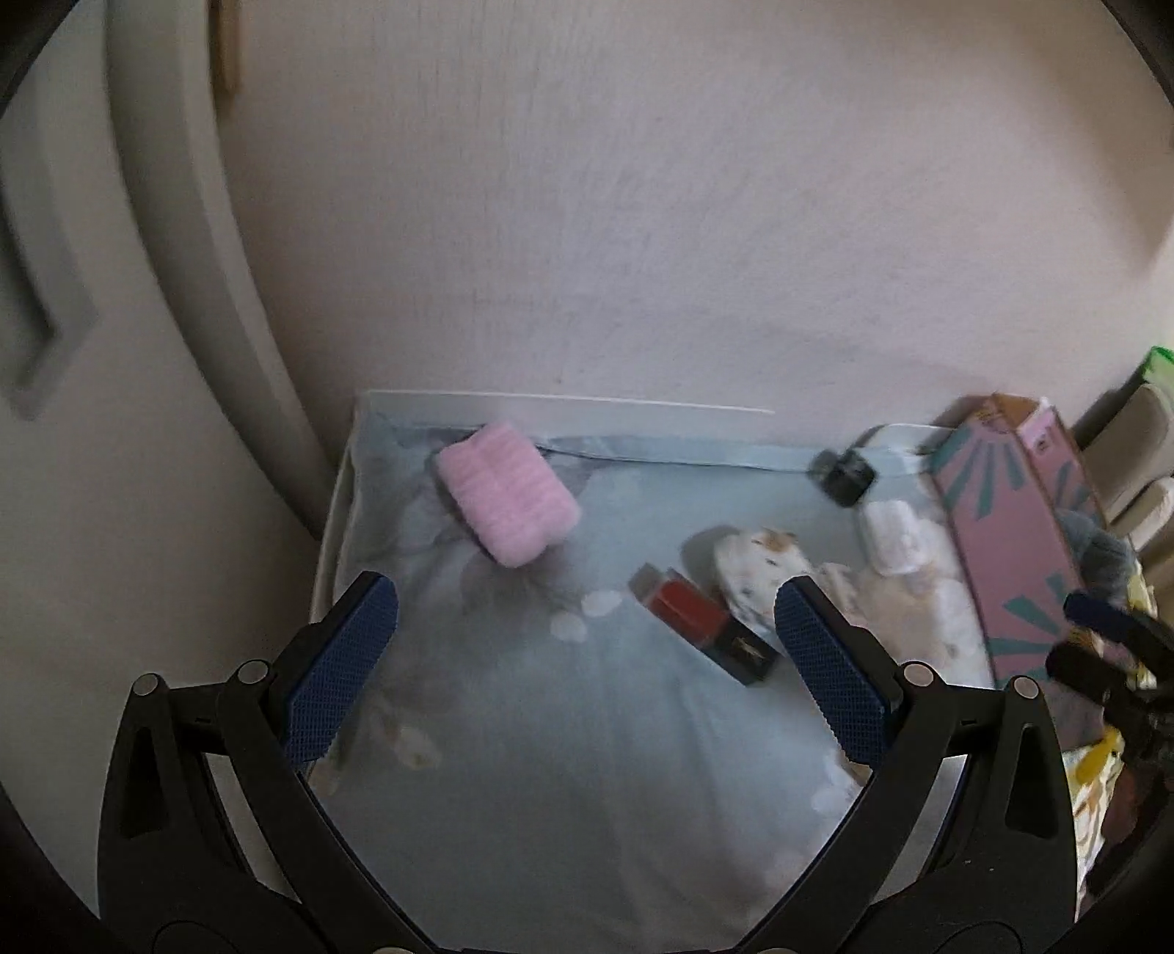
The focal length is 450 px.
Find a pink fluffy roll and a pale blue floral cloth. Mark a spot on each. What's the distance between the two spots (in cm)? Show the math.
Pink fluffy roll: pixel (507, 494), depth ≈ 25.1 cm
Pale blue floral cloth: pixel (588, 734), depth ≈ 20.9 cm
Gap across the image ≈ 13.5 cm
Depth gap = 25.1 - 20.9 = 4.2 cm
Total distance = √(gap across the image² + depth gap²) = √(13.5² + 4.2²) = 14.1 cm
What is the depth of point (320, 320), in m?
0.231
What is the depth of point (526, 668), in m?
0.226
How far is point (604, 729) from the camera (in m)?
0.212
